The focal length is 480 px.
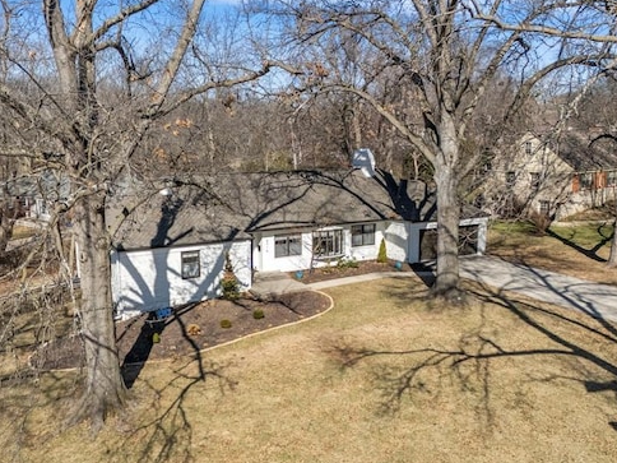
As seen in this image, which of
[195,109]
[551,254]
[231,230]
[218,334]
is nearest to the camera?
[218,334]

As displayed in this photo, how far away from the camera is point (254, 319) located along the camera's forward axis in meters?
17.1

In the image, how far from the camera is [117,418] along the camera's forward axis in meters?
10.9

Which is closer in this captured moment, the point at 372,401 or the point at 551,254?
the point at 372,401

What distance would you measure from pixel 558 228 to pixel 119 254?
27.4 metres

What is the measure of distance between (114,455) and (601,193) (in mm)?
38734

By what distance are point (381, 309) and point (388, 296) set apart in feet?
5.15

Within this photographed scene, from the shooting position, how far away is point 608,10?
6.83 metres

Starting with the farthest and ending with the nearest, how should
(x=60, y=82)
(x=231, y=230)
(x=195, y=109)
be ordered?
(x=195, y=109), (x=231, y=230), (x=60, y=82)

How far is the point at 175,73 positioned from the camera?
1100 centimetres

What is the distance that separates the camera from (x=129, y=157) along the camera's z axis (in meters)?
9.88

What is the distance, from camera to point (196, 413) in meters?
11.1

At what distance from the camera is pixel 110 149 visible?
923 cm

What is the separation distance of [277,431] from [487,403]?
4.95m

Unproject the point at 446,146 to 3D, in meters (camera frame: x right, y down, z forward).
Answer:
(5.14, -3.17, 18.13)

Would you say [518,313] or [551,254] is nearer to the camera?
[518,313]

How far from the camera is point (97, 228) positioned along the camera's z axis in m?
10.8

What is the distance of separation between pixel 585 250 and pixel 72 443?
1028 inches

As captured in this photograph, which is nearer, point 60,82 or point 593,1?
point 593,1

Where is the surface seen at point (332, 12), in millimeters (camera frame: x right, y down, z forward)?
(827, -7745, 17325)

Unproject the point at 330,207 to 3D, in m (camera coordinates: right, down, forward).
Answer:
(1.11, -1.20, 24.21)

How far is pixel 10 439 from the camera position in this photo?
34.1 feet

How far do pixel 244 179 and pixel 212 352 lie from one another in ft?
39.8
